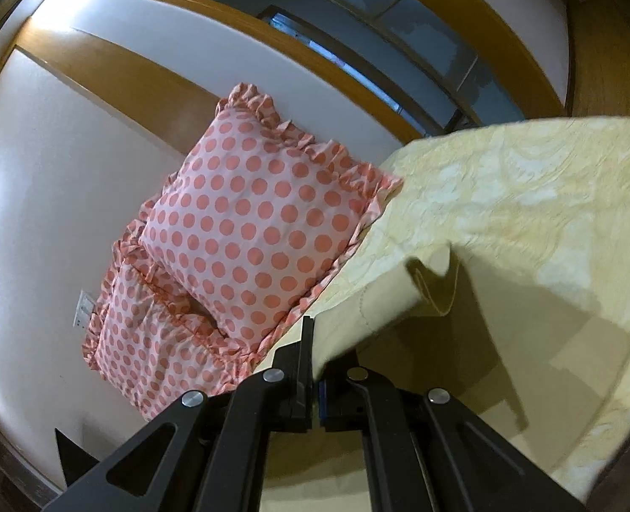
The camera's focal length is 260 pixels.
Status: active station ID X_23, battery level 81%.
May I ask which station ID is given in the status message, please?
Station ID X_23.
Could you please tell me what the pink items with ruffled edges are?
They are pillows with a polka dot pattern.
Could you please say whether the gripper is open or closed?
The gripper is closed, pinching a piece of fabric.
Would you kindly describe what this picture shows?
A gripper holds a fold of pale yellow fabric on a bed, with two frilly pink polka dot pillows resting near a white wall with wooden trim.
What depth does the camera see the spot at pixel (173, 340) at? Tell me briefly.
Depth: 20.0 inches.
